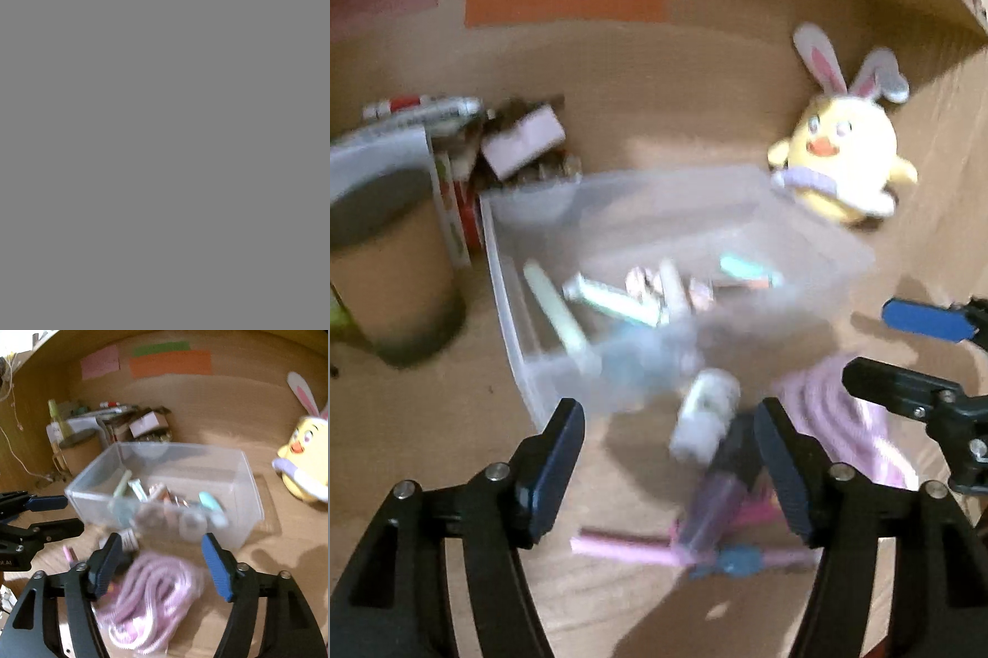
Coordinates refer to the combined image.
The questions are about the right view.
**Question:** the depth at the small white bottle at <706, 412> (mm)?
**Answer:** Looking through the camera, the small white bottle at <706, 412> is about 178 mm away.

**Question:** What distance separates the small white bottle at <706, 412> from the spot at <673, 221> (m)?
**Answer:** Measured in 3D, the distance from the small white bottle at <706, 412> to the spot at <673, 221> is 0.199 m.

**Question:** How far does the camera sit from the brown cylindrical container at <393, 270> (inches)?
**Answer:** The camera sees the brown cylindrical container at <393, 270> at a depth of 5.8 in.

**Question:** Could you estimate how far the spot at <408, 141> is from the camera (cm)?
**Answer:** From where the picture was taken, the spot at <408, 141> is about 15.0 cm away.

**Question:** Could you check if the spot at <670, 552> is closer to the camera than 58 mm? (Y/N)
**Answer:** N

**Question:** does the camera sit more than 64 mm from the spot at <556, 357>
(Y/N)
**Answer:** Y

